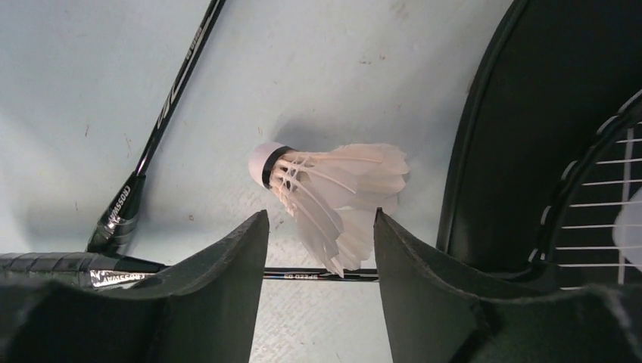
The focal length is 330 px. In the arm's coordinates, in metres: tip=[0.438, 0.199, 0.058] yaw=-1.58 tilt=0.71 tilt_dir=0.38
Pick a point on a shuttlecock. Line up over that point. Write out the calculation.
Shuttlecock: at (333, 189)
Where the gripper would land: (320, 218)
Gap right in the picture ≈ 0.005 m
Gap up in the picture ≈ 0.013 m
Picture right, in the arm's axes = (cos(yaw), sin(yaw)) = (cos(-1.58), sin(-1.58)) = (-0.009, -1.000)
Picture up, in the arm's axes = (-sin(yaw), cos(yaw)) = (1.000, -0.009)
Move = gap right * picture right + gap up * picture up = 0.005 * (-0.009, -1.000) + 0.013 * (1.000, -0.009) = (0.013, -0.005) m
Goal = tip + move = (0.438, 0.199) + (0.013, -0.005) = (0.451, 0.194) m
Distance to move = sqrt(0.013^2 + (-0.005)^2) = 0.014 m
Lined up before the move (within 0.02 m)? 0.014 < 0.02, so yes
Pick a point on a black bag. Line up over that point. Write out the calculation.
Black bag: at (522, 113)
Where the gripper would land: (320, 218)
Gap right in the picture ≈ 0.082 m
Gap up in the picture ≈ 0.048 m
Picture right, in the arm's axes = (cos(yaw), sin(yaw)) = (cos(-1.58), sin(-1.58)) = (-0.009, -1.000)
Picture up, in the arm's axes = (-sin(yaw), cos(yaw)) = (1.000, -0.009)
Move = gap right * picture right + gap up * picture up = 0.082 * (-0.009, -1.000) + 0.048 * (1.000, -0.009) = (0.047, -0.082) m
Goal = tip + move = (0.438, 0.199) + (0.047, -0.082) = (0.485, 0.117) m
Distance to move = sqrt(0.047^2 + (-0.082)^2) = 0.095 m
Lined up before the move (within 0.02 m)? 0.095 >= 0.02, so no
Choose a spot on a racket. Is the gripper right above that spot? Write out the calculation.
Racket: at (597, 204)
Where the gripper would land: (320, 218)
Gap right in the picture ≈ 0.116 m
Gap up in the picture ≈ 0.010 m
Picture right, in the arm's axes = (cos(yaw), sin(yaw)) = (cos(-1.58), sin(-1.58)) = (-0.009, -1.000)
Picture up, in the arm's axes = (-sin(yaw), cos(yaw)) = (1.000, -0.009)
Move = gap right * picture right + gap up * picture up = 0.116 * (-0.009, -1.000) + 0.010 * (1.000, -0.009) = (0.009, -0.116) m
Goal = tip + move = (0.438, 0.199) + (0.009, -0.116) = (0.447, 0.083) m
Distance to move = sqrt(0.009^2 + (-0.116)^2) = 0.116 m
Lined up (within 0.02 m)? 0.116 >= 0.02, so no
